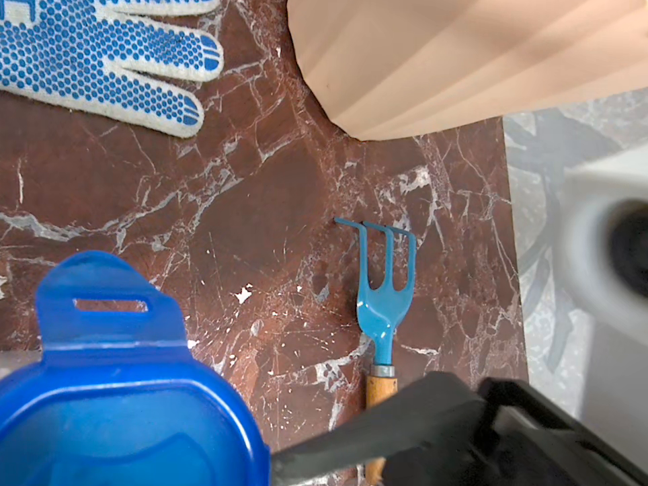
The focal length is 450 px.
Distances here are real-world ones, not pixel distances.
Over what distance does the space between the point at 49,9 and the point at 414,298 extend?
0.352m

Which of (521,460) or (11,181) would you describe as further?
(11,181)

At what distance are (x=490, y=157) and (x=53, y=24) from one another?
18.68 inches

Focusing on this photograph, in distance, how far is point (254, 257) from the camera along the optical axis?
1.002ft

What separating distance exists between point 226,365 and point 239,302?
0.129 feet

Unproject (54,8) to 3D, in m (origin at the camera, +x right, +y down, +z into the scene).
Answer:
(-0.134, -0.111, 0.213)

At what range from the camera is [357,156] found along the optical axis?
402 millimetres

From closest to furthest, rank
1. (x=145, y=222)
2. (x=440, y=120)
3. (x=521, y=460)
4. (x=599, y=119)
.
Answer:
(x=521, y=460) → (x=145, y=222) → (x=440, y=120) → (x=599, y=119)

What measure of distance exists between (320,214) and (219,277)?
0.107 meters

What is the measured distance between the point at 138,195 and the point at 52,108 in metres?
0.061

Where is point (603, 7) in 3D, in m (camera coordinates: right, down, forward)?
(0.111, -0.091, 0.248)

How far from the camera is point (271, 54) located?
339 millimetres

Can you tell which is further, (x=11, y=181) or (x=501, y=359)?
(x=501, y=359)

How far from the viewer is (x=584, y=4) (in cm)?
25.0

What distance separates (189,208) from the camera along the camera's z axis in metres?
0.271

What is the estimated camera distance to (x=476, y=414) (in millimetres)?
151

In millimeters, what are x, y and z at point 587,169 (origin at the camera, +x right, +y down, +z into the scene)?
(50, -12, 112)

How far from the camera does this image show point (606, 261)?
0.115m

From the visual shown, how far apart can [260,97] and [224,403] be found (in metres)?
0.261

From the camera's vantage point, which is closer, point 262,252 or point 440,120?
point 262,252

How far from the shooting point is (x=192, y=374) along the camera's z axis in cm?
9.5

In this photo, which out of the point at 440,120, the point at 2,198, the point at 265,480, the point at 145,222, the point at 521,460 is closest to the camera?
the point at 265,480

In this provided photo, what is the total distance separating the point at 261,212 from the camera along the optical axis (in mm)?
315
